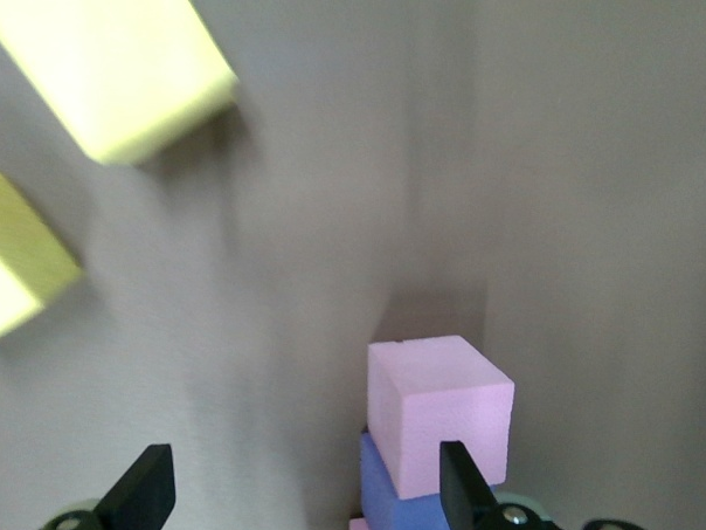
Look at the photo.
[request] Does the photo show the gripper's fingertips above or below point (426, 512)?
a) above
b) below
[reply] a) above
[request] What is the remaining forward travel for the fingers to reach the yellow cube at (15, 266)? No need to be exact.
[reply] 2 centimetres.
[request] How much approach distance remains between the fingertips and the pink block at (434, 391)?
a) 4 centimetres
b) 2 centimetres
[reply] a) 4 centimetres
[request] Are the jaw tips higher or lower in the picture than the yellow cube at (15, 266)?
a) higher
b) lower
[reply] b) lower
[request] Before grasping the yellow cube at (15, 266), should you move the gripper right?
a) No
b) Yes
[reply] a) No
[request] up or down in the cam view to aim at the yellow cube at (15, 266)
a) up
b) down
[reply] a) up
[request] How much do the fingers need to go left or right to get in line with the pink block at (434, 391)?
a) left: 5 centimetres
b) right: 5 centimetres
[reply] b) right: 5 centimetres
